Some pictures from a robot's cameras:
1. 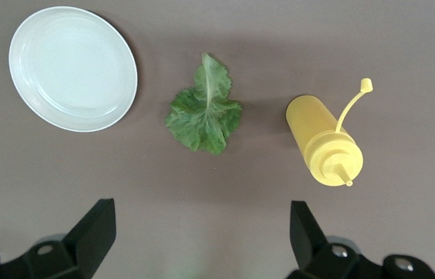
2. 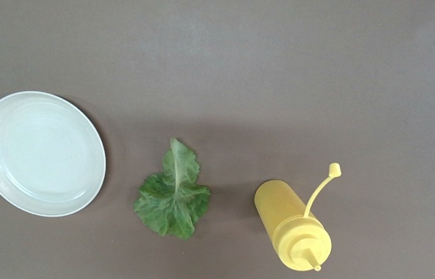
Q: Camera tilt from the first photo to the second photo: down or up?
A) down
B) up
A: B
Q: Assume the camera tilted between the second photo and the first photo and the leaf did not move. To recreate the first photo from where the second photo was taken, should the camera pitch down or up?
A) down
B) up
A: A
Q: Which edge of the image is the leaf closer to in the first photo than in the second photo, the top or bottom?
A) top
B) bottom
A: A
